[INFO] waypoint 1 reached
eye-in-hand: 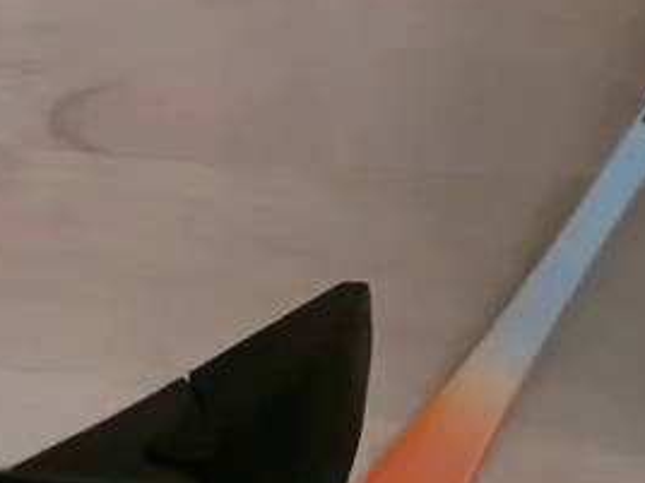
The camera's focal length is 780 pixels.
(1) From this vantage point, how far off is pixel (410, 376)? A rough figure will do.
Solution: 14 centimetres
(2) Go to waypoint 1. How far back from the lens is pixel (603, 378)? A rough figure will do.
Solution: 12 centimetres
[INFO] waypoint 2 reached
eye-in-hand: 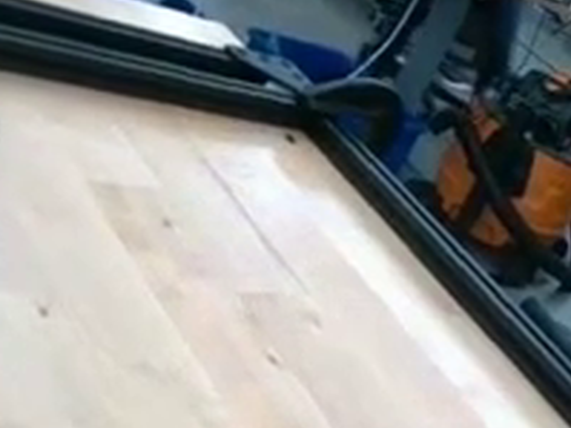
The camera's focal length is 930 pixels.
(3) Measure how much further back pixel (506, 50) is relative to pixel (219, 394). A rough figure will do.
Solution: 295 centimetres
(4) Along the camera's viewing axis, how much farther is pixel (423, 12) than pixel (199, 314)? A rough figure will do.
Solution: 280 centimetres
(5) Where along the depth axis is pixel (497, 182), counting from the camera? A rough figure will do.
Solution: 277 centimetres
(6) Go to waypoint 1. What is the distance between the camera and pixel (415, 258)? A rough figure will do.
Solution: 13 centimetres
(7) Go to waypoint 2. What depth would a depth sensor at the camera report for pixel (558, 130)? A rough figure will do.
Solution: 272 centimetres
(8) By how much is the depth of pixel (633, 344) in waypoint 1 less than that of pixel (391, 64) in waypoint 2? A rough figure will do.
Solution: 319 centimetres
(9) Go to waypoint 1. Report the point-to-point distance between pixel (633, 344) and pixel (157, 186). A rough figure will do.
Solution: 8 centimetres
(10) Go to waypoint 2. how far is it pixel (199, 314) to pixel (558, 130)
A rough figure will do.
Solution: 244 centimetres
